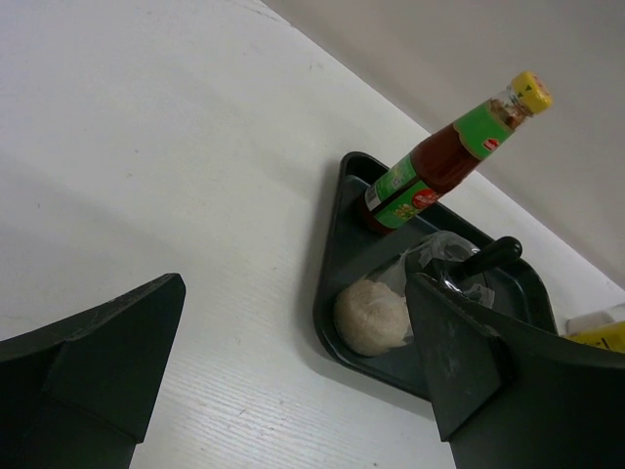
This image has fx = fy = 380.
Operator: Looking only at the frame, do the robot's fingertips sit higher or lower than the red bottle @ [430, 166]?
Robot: lower
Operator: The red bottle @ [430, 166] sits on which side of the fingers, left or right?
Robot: right
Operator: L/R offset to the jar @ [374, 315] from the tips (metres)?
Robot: 0.058 metres to the right
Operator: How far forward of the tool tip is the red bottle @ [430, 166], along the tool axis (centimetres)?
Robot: 17.9 centimetres
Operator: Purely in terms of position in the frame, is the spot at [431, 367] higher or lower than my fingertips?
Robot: lower
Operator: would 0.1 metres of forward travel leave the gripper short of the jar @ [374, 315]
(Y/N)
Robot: N
